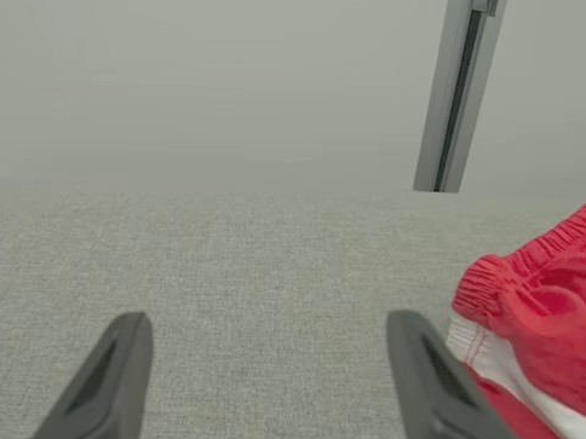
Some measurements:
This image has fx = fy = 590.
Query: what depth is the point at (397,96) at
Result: Around 81.1 cm
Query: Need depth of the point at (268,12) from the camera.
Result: Around 76.6 cm
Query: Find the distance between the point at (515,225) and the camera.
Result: Around 44.4 cm
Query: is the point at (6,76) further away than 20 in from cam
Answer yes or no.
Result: Yes
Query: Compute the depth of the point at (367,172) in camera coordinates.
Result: Around 85.6 cm
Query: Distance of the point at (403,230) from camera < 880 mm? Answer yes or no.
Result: Yes
